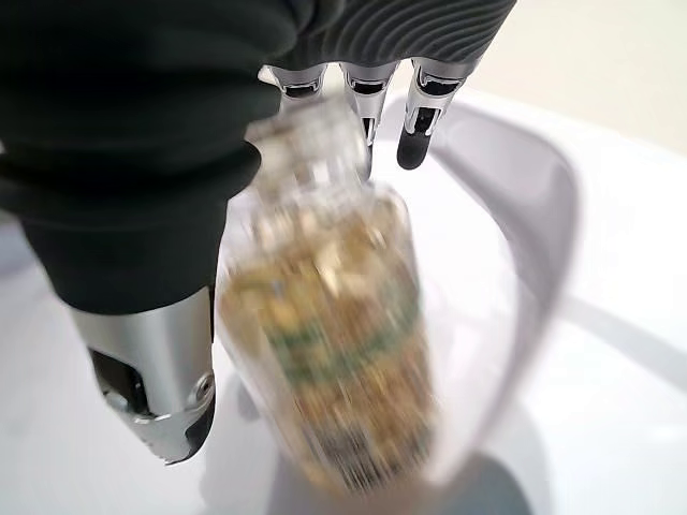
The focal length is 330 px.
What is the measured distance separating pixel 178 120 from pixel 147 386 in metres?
0.05

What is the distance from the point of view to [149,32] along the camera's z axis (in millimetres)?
38

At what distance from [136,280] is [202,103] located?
29 millimetres

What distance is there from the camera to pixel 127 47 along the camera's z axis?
3.8 centimetres

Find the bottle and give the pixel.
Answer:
(327, 343)

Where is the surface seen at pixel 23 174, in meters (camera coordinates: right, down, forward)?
(-0.044, -0.012, 0.046)

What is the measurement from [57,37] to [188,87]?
14 mm

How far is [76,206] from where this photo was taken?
0.151 ft

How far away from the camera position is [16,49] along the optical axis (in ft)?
0.12

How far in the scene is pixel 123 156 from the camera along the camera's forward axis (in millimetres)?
45

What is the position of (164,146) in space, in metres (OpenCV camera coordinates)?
(-0.024, -0.015, 0.046)

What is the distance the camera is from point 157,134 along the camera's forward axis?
0.144 ft

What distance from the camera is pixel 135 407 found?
0.205 feet

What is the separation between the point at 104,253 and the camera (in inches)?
1.96
